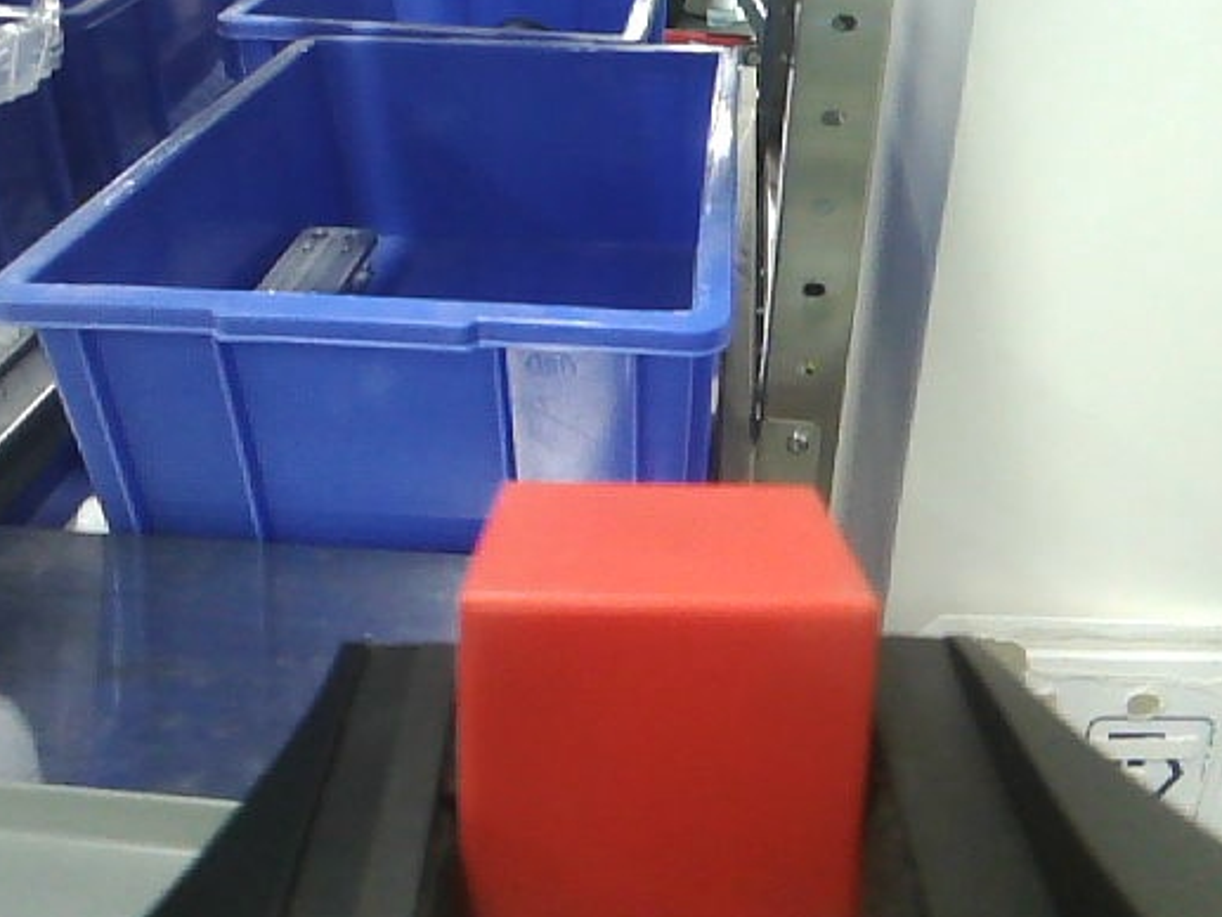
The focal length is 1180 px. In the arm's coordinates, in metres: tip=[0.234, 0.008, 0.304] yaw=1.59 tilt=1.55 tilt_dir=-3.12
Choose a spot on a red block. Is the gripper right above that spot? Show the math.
Red block: pixel (667, 641)
Where the gripper would land: (649, 697)
Gap right in the picture ≈ 0.002 m
Gap up in the picture ≈ -0.026 m (as if seen from straight overhead; perspective puts the point's pixel above the landing spot)
Picture right, in the arm's axes = (cos(yaw), sin(yaw)) = (cos(1.59), sin(1.59)) = (-0.019, 1.000)
Picture up, in the arm's axes = (-sin(yaw), cos(yaw)) = (-1.000, -0.019)
Move = gap right * picture right + gap up * picture up = 0.002 * (-0.019, 1.000) + (-0.026) * (-1.000, -0.019) = (0.026, 0.002) m
Goal = tip + move = (0.234, 0.008) + (0.026, 0.002) = (0.260, 0.010) m
Distance to move = sqrt(0.026^2 + 0.002^2) = 0.026 m
Lined up (within 0.02 m)? 0.026 >= 0.02, so no
